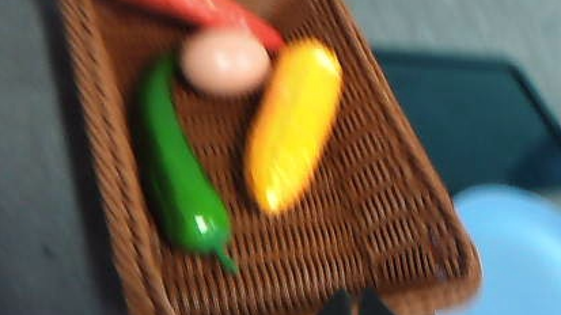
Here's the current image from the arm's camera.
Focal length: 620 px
<question>If y counts upward from the bottom of the image, does min(y of the corn, y of the tan egg @ (223,61)) equal the y of the corn?</question>
<answer>yes</answer>
<question>Which horizontal direction in the camera image points from the corn toward the green pepper @ (189,208): right or left?</question>
<answer>left</answer>
<question>Say the brown wicker basket @ (374,224) is blown leftward. Does it drift toward the middle or the edge of the image?</question>
<answer>the middle</answer>
<question>To tap the green pepper @ (189,208) on the edge farthest from the gripper, which edge should the gripper aim for, left or right as seen by the camera?</question>
<answer>left</answer>
<question>In the picture, is moving to the brown wicker basket @ (374,224) from the centre a move towards or away from the right edge?</question>
<answer>towards</answer>
<question>Measuring the gap starting at the tan egg @ (223,61) and ending at the gripper, which direction would the ruler point, from the camera's view, right or left?</question>
<answer>right</answer>
